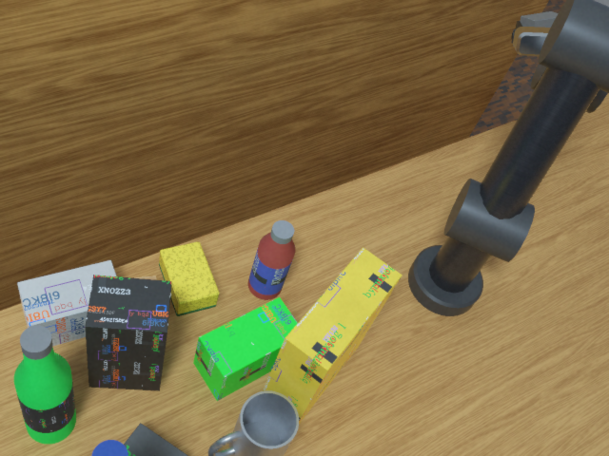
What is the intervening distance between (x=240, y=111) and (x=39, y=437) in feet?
2.69

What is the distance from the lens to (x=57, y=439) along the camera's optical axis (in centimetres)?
89.4

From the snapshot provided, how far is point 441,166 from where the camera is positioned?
131.2cm

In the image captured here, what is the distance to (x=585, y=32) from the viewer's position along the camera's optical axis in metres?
0.81

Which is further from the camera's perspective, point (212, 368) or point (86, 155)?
point (86, 155)

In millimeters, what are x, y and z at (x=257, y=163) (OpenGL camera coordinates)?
(-110, 150, -1707)

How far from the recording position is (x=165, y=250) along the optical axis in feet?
3.43

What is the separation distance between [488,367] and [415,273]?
0.580 ft

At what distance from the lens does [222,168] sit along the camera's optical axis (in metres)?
1.64

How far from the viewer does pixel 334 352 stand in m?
0.82

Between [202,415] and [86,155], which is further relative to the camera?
[86,155]

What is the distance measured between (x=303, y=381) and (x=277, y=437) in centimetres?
14.5

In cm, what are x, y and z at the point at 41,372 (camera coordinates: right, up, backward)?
(-27.4, -15.1, -76.3)

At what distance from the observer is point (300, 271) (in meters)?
1.12

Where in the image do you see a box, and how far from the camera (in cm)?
[243,348], 94.0 cm

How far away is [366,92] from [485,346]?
792 mm

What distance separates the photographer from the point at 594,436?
1066 millimetres

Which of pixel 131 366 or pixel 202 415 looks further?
pixel 202 415
